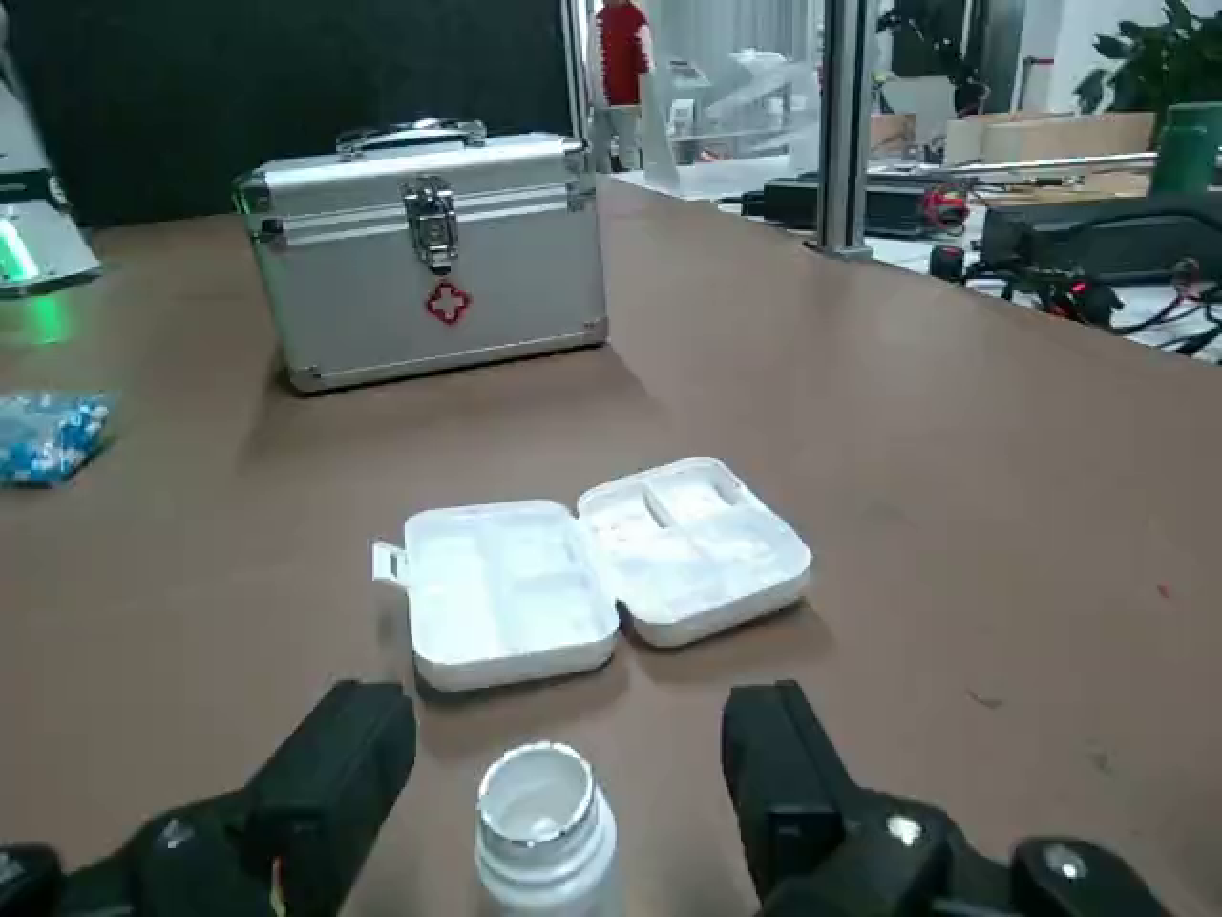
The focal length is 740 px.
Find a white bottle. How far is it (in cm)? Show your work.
Position in the image: (545, 831)
Opposite edges: (478, 829), (615, 829)
Span in the image = 615 - 478 = 137 px
True span: about 3.1 cm
Distance from the camera = focal length * true span / span in the image = 740 * 3.1 / 137 = 16.7 cm
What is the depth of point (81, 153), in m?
1.51
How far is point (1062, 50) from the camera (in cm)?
541.1
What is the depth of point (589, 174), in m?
0.54
